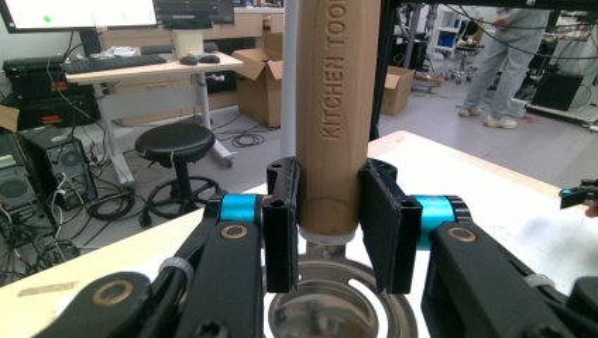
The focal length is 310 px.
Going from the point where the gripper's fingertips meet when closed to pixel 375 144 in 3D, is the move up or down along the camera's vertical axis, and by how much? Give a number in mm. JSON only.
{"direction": "up", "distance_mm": 70}

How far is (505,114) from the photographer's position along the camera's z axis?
8.645 ft

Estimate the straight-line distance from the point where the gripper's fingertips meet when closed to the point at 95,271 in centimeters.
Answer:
43.9

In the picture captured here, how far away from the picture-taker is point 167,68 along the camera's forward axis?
1.420m

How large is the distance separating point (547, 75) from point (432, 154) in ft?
9.917

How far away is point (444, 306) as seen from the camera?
0.069 metres

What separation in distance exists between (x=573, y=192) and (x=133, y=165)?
77.44 inches

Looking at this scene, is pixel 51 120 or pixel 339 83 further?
pixel 51 120

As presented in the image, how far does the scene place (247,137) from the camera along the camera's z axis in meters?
2.229

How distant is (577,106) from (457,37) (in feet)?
6.012

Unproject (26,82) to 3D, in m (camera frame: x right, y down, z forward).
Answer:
(-1.807, -0.570, 2.015)

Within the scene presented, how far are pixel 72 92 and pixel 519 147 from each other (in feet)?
10.725

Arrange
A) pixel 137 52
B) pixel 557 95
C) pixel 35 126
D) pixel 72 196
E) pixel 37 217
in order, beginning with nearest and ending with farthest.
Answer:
pixel 37 217
pixel 72 196
pixel 137 52
pixel 35 126
pixel 557 95

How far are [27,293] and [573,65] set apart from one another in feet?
12.960

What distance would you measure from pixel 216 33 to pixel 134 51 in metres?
0.983

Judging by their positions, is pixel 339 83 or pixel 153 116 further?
pixel 153 116

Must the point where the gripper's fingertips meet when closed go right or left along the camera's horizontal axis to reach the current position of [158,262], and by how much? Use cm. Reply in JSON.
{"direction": "left", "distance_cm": 20.4}

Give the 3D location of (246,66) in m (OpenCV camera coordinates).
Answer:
(-0.377, -0.738, 2.225)

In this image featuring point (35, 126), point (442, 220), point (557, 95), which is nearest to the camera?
point (442, 220)

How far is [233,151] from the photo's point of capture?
2023 mm

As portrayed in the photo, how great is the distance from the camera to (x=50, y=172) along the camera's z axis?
4.362ft

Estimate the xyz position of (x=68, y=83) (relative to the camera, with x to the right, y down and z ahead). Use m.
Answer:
(-1.597, -0.587, 2.107)

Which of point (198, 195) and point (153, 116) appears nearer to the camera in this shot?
point (198, 195)

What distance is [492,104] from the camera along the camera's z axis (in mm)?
2608

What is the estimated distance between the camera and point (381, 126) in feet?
8.184

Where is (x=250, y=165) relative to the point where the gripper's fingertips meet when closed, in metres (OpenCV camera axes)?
(-0.301, -0.022, 1.759)

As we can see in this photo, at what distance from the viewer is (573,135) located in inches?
99.47
